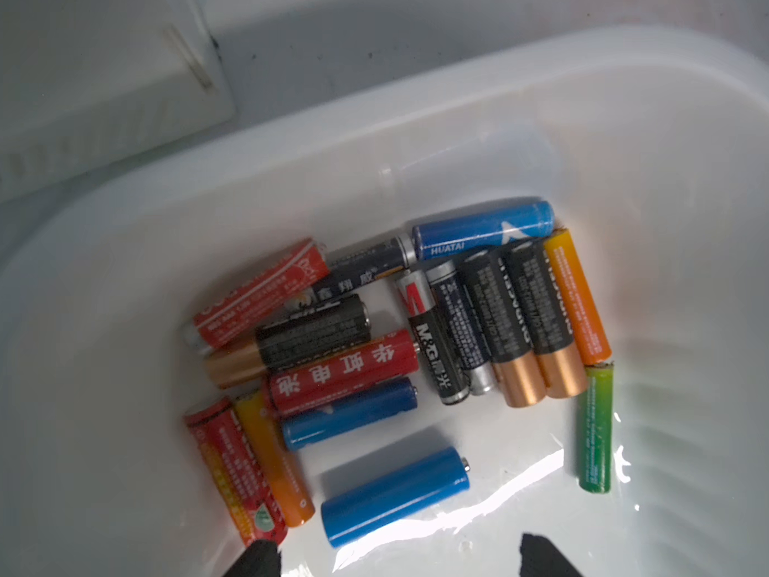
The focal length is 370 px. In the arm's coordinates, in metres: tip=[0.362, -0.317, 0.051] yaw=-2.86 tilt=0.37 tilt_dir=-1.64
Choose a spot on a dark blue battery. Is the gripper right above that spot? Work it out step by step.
Dark blue battery: at (386, 400)
Going straight down, the gripper lands at: (389, 486)
Gap right in the picture ~ -0.001 m
Gap up in the picture ~ 0.026 m
Picture right, in the arm's axes = (cos(yaw), sin(yaw)) = (cos(-2.86), sin(-2.86)) = (-0.961, -0.278)
Picture up, in the arm's axes = (-sin(yaw), cos(yaw)) = (0.278, -0.961)
Move = gap right * picture right + gap up * picture up = -0.001 * (-0.961, -0.278) + 0.026 * (0.278, -0.961) = (0.008, -0.025) m
Goal = tip + move = (0.362, -0.317) + (0.008, -0.025) = (0.370, -0.342) m
Distance to move = sqrt(0.008**2 + (-0.025)**2) = 0.026 m
Lined up (within 0.02 m)? 0.026 >= 0.02, so no
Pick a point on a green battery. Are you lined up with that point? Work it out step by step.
Green battery: at (596, 400)
Going straight down, the gripper lands at: (389, 486)
Gap right in the picture ~ 0.070 m
Gap up in the picture ~ 0.025 m
Picture right, in the arm's axes = (cos(yaw), sin(yaw)) = (cos(-2.86), sin(-2.86)) = (-0.961, -0.278)
Picture up, in the arm's axes = (-sin(yaw), cos(yaw)) = (0.278, -0.961)
Move = gap right * picture right + gap up * picture up = 0.070 * (-0.961, -0.278) + 0.025 * (0.278, -0.961) = (-0.060, -0.043) m
Goal = tip + move = (0.362, -0.317) + (-0.060, -0.043) = (0.302, -0.360) m
Distance to move = sqrt((-0.060)**2 + (-0.043)**2) = 0.074 m
Lined up (within 0.02 m)? 0.074 >= 0.02, so no
